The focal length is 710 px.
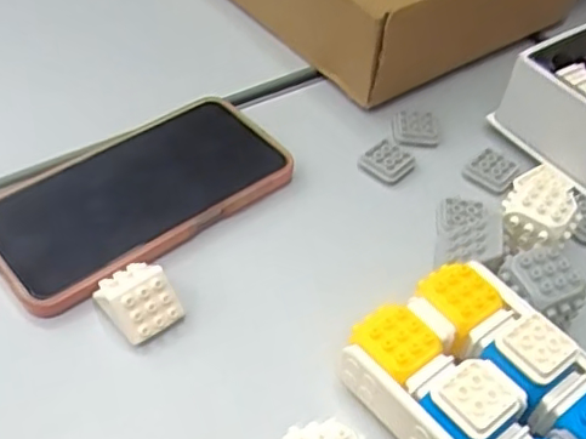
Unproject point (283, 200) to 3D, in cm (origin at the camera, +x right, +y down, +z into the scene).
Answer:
(-0.6, -1.1, 40.3)

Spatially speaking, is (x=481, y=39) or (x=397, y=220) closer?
(x=397, y=220)

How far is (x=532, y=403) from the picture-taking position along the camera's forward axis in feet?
0.980

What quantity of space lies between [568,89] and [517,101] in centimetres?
3.0

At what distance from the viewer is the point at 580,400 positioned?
0.294 meters

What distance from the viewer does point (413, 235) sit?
1.286 ft

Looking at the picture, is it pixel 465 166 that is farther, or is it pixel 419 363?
pixel 465 166

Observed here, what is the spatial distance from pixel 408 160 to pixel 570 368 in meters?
0.166

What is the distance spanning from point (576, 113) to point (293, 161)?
163 millimetres

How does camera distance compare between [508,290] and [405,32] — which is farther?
[405,32]

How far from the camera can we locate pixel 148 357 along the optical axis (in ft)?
1.092

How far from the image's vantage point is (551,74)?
0.412 m

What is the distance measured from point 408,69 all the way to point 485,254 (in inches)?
5.96

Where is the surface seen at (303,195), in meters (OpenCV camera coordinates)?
(0.006, -0.014, 0.408)

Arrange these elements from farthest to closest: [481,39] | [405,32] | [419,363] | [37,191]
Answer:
[481,39]
[405,32]
[37,191]
[419,363]

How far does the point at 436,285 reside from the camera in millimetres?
328

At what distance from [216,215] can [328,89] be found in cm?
13.8

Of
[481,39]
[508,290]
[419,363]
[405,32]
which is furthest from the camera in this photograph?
[481,39]

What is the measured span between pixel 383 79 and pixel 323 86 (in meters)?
0.047

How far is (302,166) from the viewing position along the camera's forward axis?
1.372 feet

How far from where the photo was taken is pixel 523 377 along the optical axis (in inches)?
11.79

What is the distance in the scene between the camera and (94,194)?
1.233ft

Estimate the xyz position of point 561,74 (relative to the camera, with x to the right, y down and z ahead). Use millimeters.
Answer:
(154, -83, 412)
